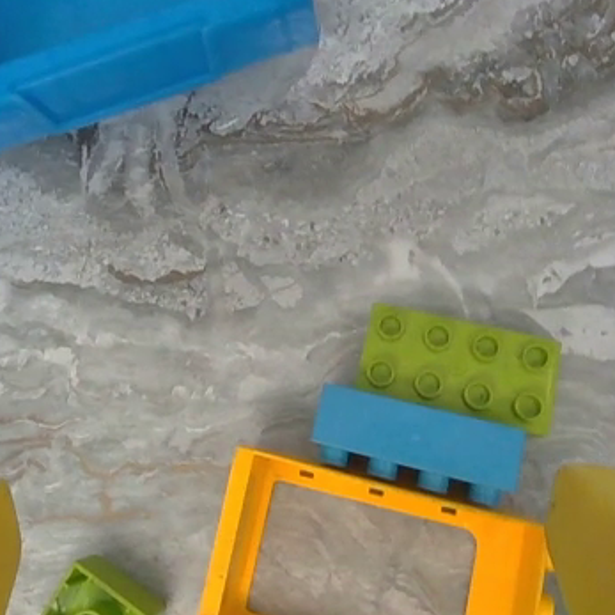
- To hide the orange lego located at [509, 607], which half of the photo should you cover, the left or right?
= right
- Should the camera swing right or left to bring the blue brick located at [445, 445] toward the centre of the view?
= right
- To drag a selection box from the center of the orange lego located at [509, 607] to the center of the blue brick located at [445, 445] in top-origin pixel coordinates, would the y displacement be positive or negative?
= negative
